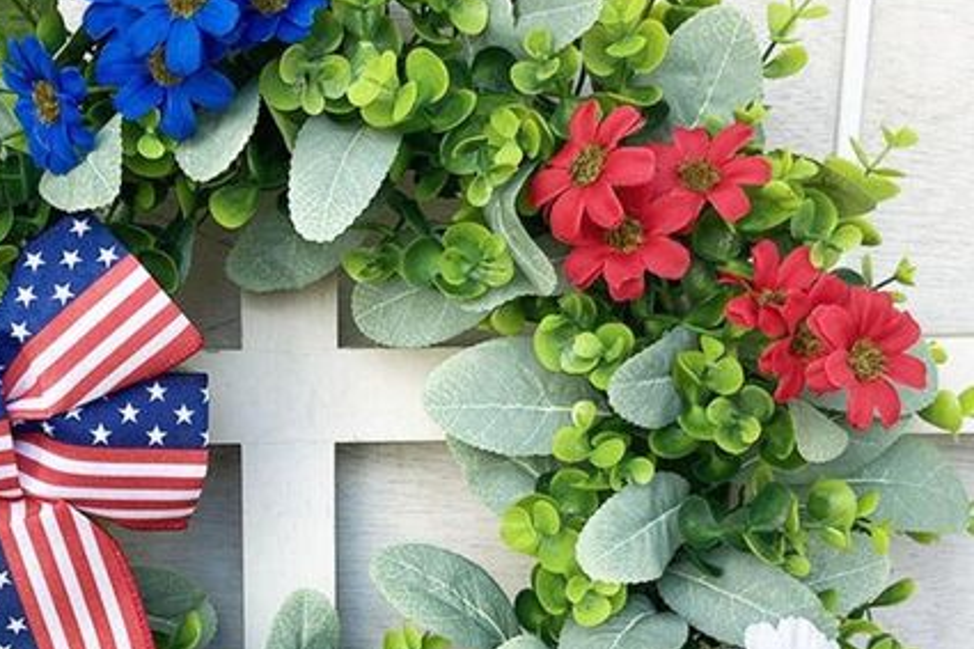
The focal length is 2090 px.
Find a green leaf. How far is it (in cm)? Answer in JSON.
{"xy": [739, 595], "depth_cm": 72.7}
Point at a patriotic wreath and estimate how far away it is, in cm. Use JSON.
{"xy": [72, 423], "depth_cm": 72.3}
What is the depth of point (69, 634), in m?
0.731
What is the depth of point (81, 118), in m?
0.712
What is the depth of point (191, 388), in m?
0.722
